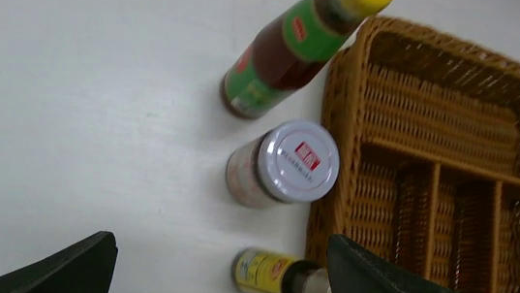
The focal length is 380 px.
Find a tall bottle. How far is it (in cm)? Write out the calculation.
Location: (290, 49)
Edge pixels: (286, 11), (331, 57)
Apparent size = √((331 - 286)² + (57 - 11)²) = 64 px
Real size ≈ 4.1 cm
Distance from the camera = focal length · real size / apparent size = 380 · 4.1 / 64 = 24.3 cm
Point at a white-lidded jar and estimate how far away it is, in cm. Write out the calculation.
Location: (290, 165)
Edge pixels: (277, 127), (287, 203)
Apparent size = √((287 - 277)² + (203 - 127)²) = 77 px
Real size ≈ 5.5 cm
Distance from the camera = focal length · real size / apparent size = 380 · 5.5 / 77 = 27.1 cm
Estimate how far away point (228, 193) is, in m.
0.356
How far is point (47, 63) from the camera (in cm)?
31.5
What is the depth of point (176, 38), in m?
0.351
